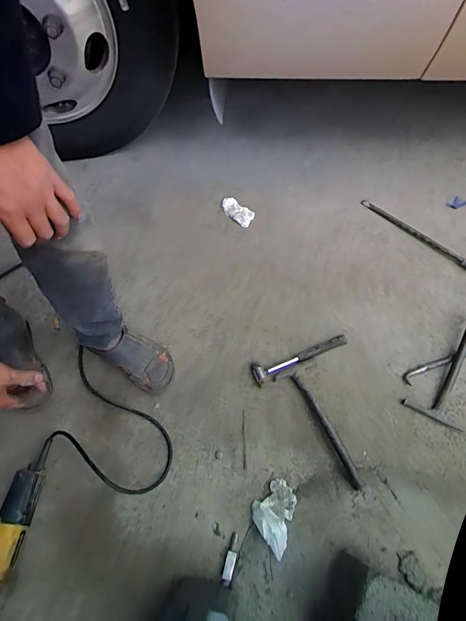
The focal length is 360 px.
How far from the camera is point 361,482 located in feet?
2.327

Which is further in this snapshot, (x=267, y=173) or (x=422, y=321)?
(x=267, y=173)

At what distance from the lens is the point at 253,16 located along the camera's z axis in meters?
0.727

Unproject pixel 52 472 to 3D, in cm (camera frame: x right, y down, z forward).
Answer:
(-37.1, 33.4, 74.9)

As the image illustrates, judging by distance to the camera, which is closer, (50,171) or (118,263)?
(50,171)

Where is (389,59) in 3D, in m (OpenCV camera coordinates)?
(0.345, -0.553, 0.801)

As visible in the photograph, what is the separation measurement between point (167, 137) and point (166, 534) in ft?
3.636

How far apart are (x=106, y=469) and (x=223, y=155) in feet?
3.108

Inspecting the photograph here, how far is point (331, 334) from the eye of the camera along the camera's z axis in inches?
35.06

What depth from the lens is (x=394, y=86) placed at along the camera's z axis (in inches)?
51.21

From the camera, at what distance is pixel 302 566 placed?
2.132 feet

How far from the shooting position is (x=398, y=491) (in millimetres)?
718

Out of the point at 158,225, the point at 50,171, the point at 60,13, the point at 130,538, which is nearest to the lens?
the point at 50,171

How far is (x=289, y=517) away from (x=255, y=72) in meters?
0.963

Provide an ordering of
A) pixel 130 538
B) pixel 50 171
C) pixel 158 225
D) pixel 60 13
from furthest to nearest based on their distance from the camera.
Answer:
pixel 158 225 → pixel 60 13 → pixel 130 538 → pixel 50 171

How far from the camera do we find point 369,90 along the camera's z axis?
4.184ft

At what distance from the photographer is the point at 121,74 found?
924 mm

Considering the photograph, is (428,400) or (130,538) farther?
(428,400)

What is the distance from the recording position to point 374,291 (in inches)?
36.92

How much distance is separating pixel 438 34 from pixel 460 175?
485 millimetres

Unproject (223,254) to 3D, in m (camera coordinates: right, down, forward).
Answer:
(-0.026, -0.154, 1.001)

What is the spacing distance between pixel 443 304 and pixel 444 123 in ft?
2.275

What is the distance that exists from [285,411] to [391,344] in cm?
30.8
